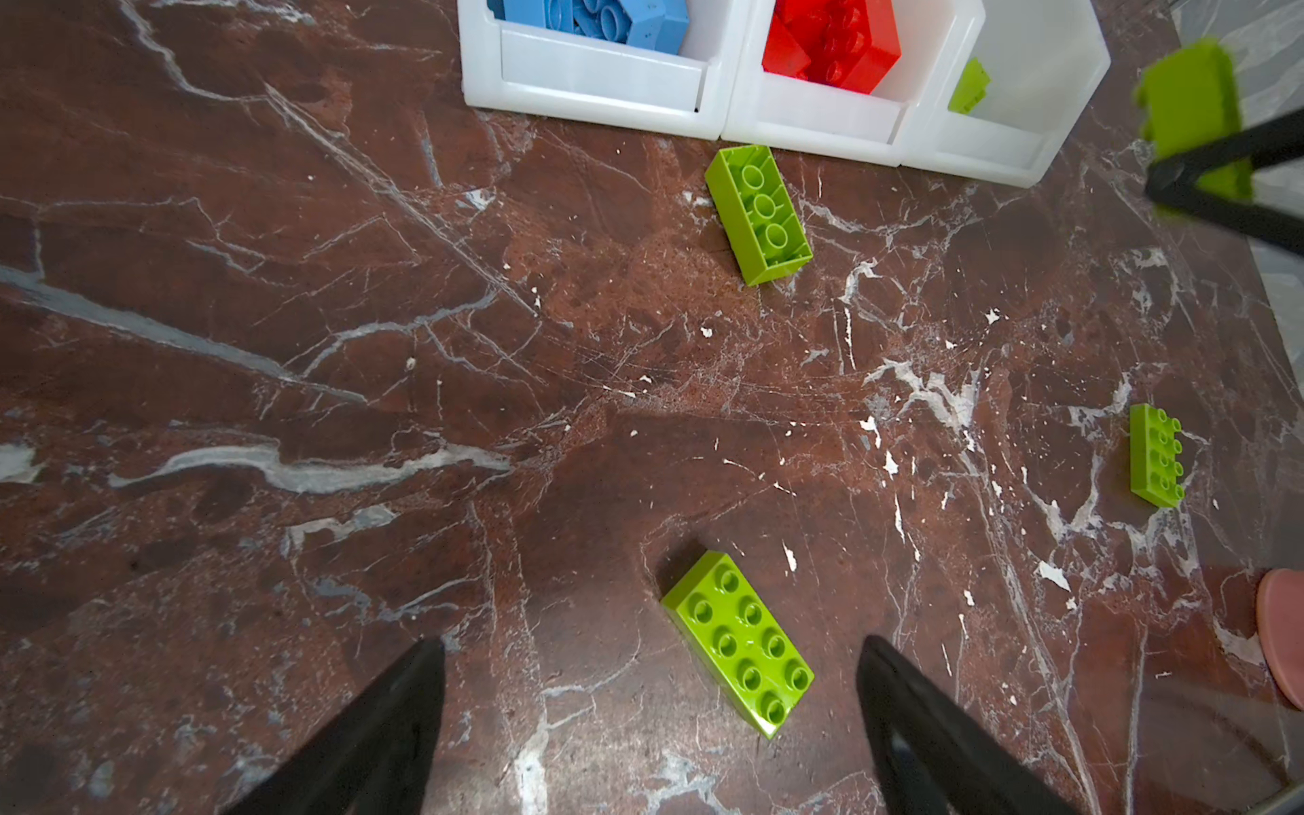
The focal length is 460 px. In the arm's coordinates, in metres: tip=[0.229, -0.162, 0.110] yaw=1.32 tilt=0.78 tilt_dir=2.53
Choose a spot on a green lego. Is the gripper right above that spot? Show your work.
Green lego: pixel (722, 618)
Spot straight below the gripper: (562, 603)
Error right in the picture ≈ 0.061 m
Error up in the picture ≈ -0.005 m
Picture right, in the arm's axes = (cos(yaw), sin(yaw)) = (cos(1.32), sin(1.32)) = (0.248, 0.969)
Picture up, in the arm's axes = (-sin(yaw), cos(yaw)) = (-0.969, 0.248)
Move = error right · picture right + error up · picture up = 0.061 · (0.248, 0.969) + (-0.005) · (-0.969, 0.248) = (0.020, 0.058) m
Target = tip + move = (0.229, -0.162) + (0.020, 0.058) = (0.249, -0.104) m
Length of the move = √(0.020² + 0.058²) = 0.061 m
Lined up (within 0.02 m)? 0.061 ≥ 0.02, so no
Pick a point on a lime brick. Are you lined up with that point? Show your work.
Lime brick: pixel (1156, 468)
Spot straight below the gripper: (562, 603)
Error right in the picture ≈ 0.409 m
Error up in the picture ≈ 0.065 m
Picture right, in the arm's axes = (cos(yaw), sin(yaw)) = (cos(1.32), sin(1.32)) = (0.248, 0.969)
Picture up, in the arm's axes = (-sin(yaw), cos(yaw)) = (-0.969, 0.248)
Move = error right · picture right + error up · picture up = 0.409 · (0.248, 0.969) + 0.065 · (-0.969, 0.248) = (0.038, 0.412) m
Target = tip + move = (0.229, -0.162) + (0.038, 0.412) = (0.267, 0.250) m
Length of the move = √(0.038² + 0.412²) = 0.414 m
Lined up (within 0.02 m)? 0.414 ≥ 0.02, so no
